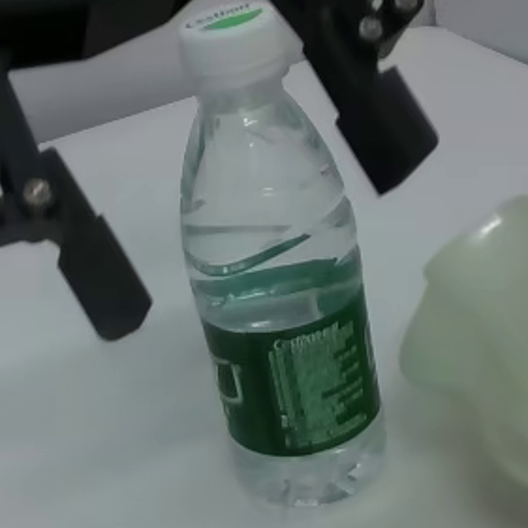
Q1. Whats the length of the bottle
1. 8.5cm
2. 12.3cm
3. 17.8cm
4. 5.9cm
A1. 3

Q2. Jaw opening for the bottle?
1. 5.8cm
2. 9.9cm
3. 3.4cm
A2. 1

Q3. Work out how far the bottle is from the camera's viewpoint.
1. 55.3cm
2. 82.2cm
3. 122.2cm
4. 37.2cm
A3. 4

